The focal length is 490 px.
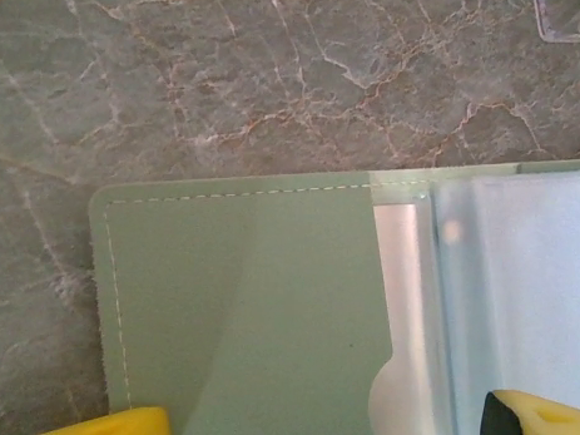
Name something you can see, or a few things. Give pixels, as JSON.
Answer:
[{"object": "clear pocket", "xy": [575, 297]}]

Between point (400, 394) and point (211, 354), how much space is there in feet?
0.154

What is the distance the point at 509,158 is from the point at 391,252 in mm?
46

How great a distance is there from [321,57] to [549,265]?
3.05 inches

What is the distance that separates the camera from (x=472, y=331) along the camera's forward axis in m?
0.117

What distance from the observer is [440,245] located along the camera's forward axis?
0.118 metres

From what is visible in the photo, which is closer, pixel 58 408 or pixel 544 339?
pixel 58 408

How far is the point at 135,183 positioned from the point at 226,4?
45mm

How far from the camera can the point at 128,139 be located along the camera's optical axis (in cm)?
10.2

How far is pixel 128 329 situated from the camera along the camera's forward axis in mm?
96

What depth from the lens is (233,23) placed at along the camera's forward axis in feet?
0.364

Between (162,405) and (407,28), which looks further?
(407,28)

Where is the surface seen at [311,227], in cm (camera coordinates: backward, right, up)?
(-10.8, 0.5, -0.2)

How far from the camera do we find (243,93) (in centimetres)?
11.0

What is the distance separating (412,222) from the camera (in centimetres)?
11.8

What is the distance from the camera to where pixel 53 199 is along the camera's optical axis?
97mm

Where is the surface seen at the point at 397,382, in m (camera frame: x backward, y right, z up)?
(-0.114, 0.026, -0.039)
